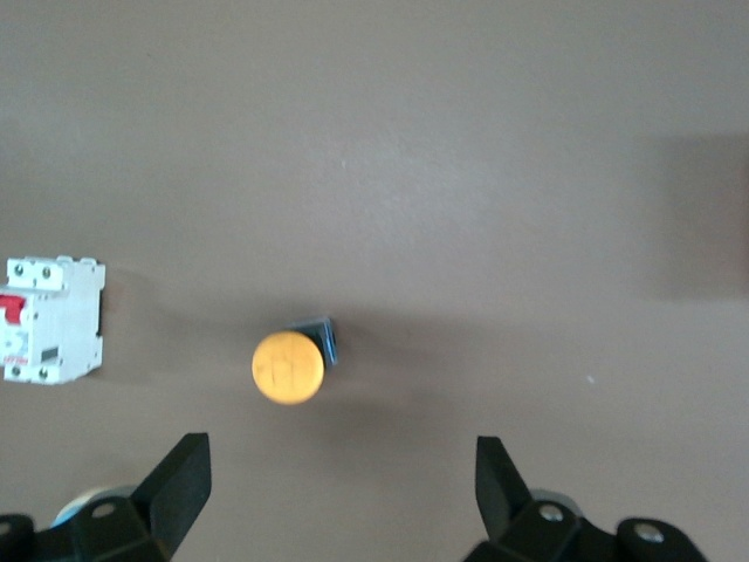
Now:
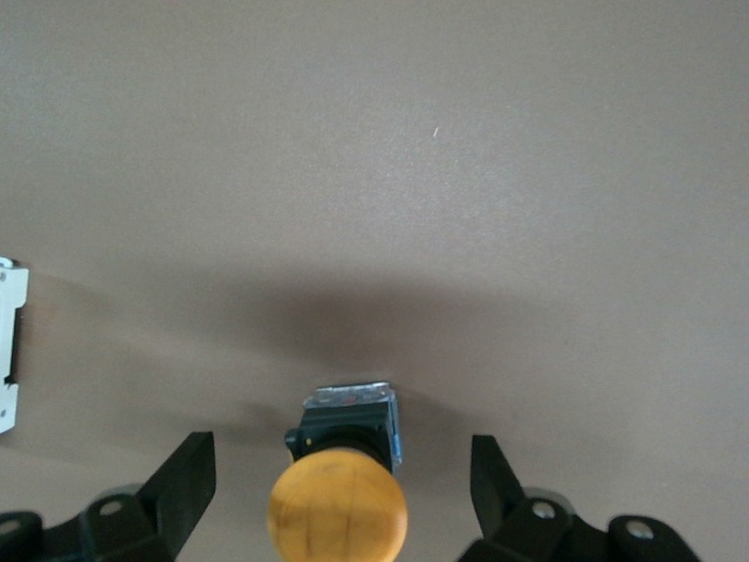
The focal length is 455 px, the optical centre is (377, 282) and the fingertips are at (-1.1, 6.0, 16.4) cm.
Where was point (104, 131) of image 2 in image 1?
[146, 178]
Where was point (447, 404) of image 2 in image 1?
[365, 328]
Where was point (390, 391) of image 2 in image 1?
[328, 320]
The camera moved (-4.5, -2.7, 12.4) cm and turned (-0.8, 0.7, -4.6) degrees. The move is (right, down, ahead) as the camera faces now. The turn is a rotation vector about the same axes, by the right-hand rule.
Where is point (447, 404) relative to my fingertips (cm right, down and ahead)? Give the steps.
Same point in image 1: (365, 328)
Lens distortion: small
With the camera's turn undone = (365, 328) rotated by (0.8, -0.7, 4.6) degrees = (356, 320)
Disparity in x = 356 - 447 = -91 px
Pixels from centre = 356 - 377 = -21 px
Depth = (focal length * move right - pixels from centre * move ahead) / disparity = (455 * (-4.5) - (-21) * 12.4) / (-91) = (-2047.5 - (-260.4)) / (-91) = -1787.1 / (-91) = 19.6 cm
Right of the camera = (x - centre x) * depth / focal length = (447 - 377) * 19.6 / 455 = 3.0 cm
Down from the camera = (y - centre y) * depth / focal length = (404 - 282) * 19.6 / 455 = 5.3 cm
Offset = (right, down, depth) - fingertips = (3.0, 5.3, 19.6) - (-1.1, 6.0, 16.4) = (4.1, -0.7, 3.2) cm
Between the fingers? no
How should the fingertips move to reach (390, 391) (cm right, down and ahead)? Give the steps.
Same point in image 1: (328, 320)
Lens distortion: small
With the camera's turn undone = (328, 320) rotated by (0.8, -0.7, 4.6) degrees = (320, 309)
Disparity in y = 309 - 391 = -82 px
Pixels from centre = 309 - 282 = 27 px
Depth = (focal length * move down - pixels from centre * move ahead) / disparity = (455 * (-2.7) - 27 * 12.4) / (-82) = (-1228.5 - 334.8) / (-82) = -1563.3 / (-82) = 19.1 cm
Right of the camera = (x - centre x) * depth / focal length = (390 - 377) * 19.1 / 455 = 0.5 cm
Down from the camera = (y - centre y) * depth / focal length = (391 - 282) * 19.1 / 455 = 4.6 cm
Offset = (right, down, depth) - fingertips = (0.5, 4.6, 19.1) - (-1.1, 6.0, 16.4) = (1.6, -1.4, 2.7) cm
Between the fingers? no
